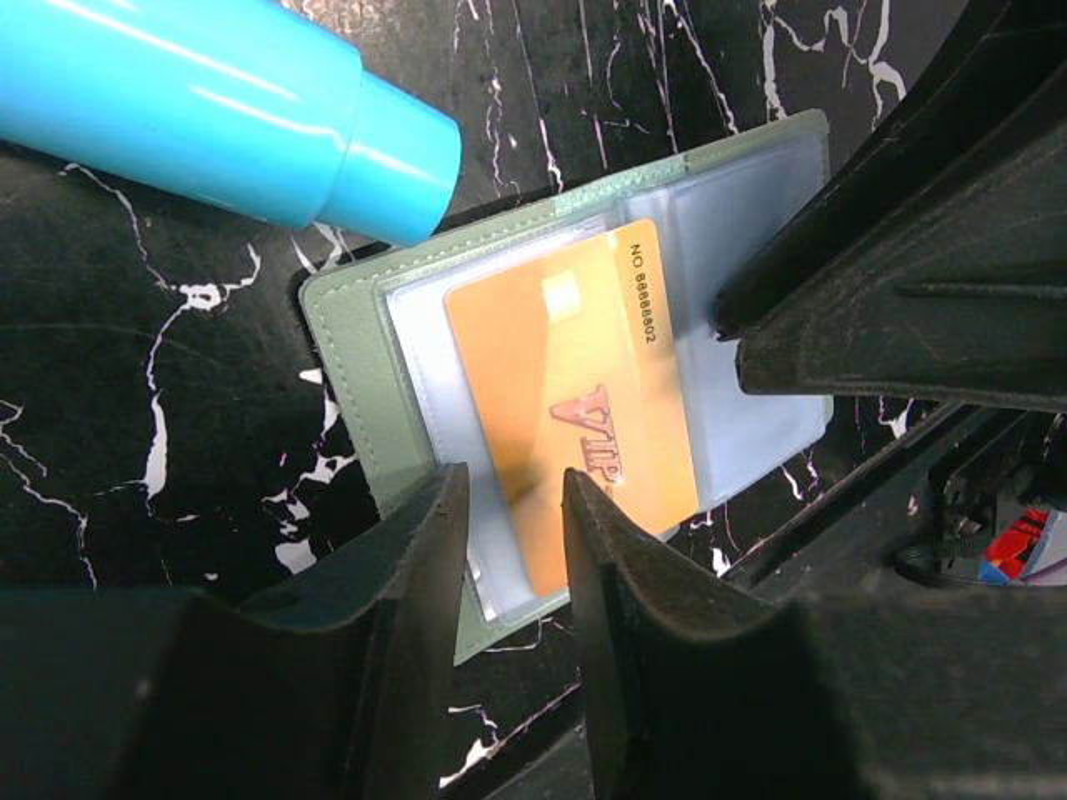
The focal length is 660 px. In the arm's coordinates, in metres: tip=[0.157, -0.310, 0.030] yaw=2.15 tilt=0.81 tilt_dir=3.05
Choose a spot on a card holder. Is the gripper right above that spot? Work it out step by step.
Card holder: at (717, 199)
Spot straight below the gripper: (497, 475)
Offset right in the picture ≈ 0.061 m
Offset up in the picture ≈ 0.064 m
Picture right, in the arm's axes = (cos(yaw), sin(yaw)) = (cos(2.15), sin(2.15)) = (-0.547, 0.837)
Picture up, in the arm's axes = (-sin(yaw), cos(yaw)) = (-0.837, -0.547)
Move = offset right × picture right + offset up × picture up = 0.061 × (-0.547, 0.837) + 0.064 × (-0.837, -0.547) = (-0.087, 0.016) m
New position = tip + move = (0.157, -0.310) + (-0.087, 0.016) = (0.070, -0.294) m
Length of the move = √((-0.087)² + 0.016²) = 0.088 m
Lined up (within 0.02 m)? 0.088 ≥ 0.02, so no
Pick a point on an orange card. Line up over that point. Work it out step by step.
Orange card: at (564, 340)
Spot straight below the gripper: (497, 475)
Offset right in the picture ≈ 0.016 m
Offset up in the picture ≈ 0.031 m
Picture right, in the arm's axes = (cos(yaw), sin(yaw)) = (cos(2.15), sin(2.15)) = (-0.547, 0.837)
Picture up, in the arm's axes = (-sin(yaw), cos(yaw)) = (-0.837, -0.547)
Move = offset right × picture right + offset up × picture up = 0.016 × (-0.547, 0.837) + 0.031 × (-0.837, -0.547) = (-0.035, -0.004) m
New position = tip + move = (0.157, -0.310) + (-0.035, -0.004) = (0.122, -0.314) m
Length of the move = √((-0.035)² + (-0.004)²) = 0.035 m
Lined up to begin with (within 0.02 m)? 0.035 ≥ 0.02, so no
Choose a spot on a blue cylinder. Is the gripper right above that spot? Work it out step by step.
Blue cylinder: at (230, 104)
Spot straight below the gripper: (497, 475)
Offset right in the picture ≈ -0.056 m
Offset up in the picture ≈ 0.074 m
Picture right, in the arm's axes = (cos(yaw), sin(yaw)) = (cos(2.15), sin(2.15)) = (-0.547, 0.837)
Picture up, in the arm's axes = (-sin(yaw), cos(yaw)) = (-0.837, -0.547)
Move = offset right × picture right + offset up × picture up = -0.056 × (-0.547, 0.837) + 0.074 × (-0.837, -0.547) = (-0.031, -0.087) m
New position = tip + move = (0.157, -0.310) + (-0.031, -0.087) = (0.126, -0.397) m
Length of the move = √((-0.031)² + (-0.087)²) = 0.092 m
Lined up (within 0.02 m)? 0.092 ≥ 0.02, so no
